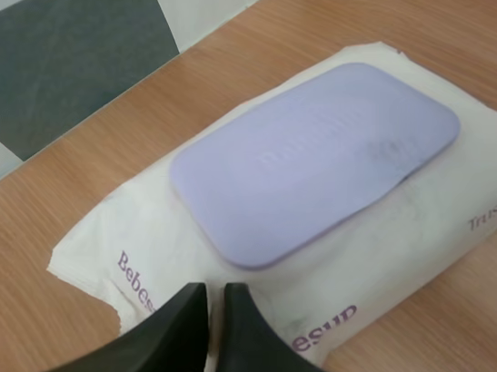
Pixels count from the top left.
how long is the lilac lid
Give it in mm. No need to be exact. Use a full sentence.
Answer:
Physically, the lilac lid is about 108 mm in length.
